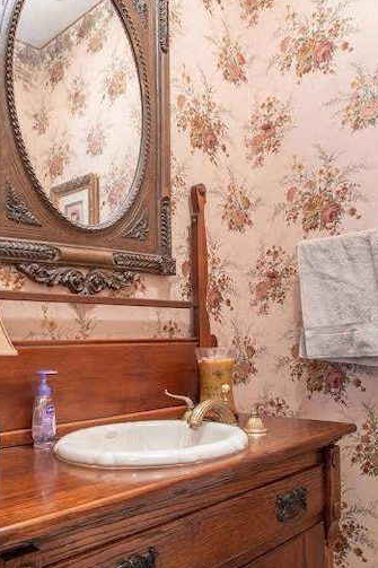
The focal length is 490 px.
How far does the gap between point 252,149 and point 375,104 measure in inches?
17.6

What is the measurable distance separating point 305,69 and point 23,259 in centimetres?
123

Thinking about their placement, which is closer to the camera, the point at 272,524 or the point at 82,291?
the point at 272,524

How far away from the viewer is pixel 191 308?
1.62 meters

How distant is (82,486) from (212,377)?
2.46 feet

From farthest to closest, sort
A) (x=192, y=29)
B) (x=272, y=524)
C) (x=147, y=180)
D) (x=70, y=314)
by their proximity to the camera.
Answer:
(x=192, y=29) > (x=147, y=180) > (x=70, y=314) > (x=272, y=524)

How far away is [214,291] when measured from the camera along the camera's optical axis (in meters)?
1.73

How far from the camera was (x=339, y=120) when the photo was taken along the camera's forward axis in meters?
1.72

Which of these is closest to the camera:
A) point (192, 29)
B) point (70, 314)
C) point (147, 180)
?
point (70, 314)

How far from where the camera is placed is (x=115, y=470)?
835mm

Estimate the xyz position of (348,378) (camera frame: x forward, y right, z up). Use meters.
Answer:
(1.63, 0.51, -0.32)

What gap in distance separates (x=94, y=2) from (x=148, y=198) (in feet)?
1.76

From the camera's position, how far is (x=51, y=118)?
1253mm

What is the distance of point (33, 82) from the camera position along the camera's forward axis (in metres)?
1.22

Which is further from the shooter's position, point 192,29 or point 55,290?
point 192,29

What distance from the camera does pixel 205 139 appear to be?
1.76 meters

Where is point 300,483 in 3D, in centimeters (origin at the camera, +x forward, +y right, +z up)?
(117, 27, -49)

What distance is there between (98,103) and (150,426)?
0.88m

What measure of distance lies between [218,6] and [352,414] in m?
1.51

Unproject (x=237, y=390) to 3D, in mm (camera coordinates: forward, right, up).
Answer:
(1836, 177, -405)

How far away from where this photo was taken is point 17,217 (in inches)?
45.5

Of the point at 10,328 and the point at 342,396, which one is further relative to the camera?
the point at 342,396

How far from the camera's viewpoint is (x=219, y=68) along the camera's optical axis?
186 centimetres
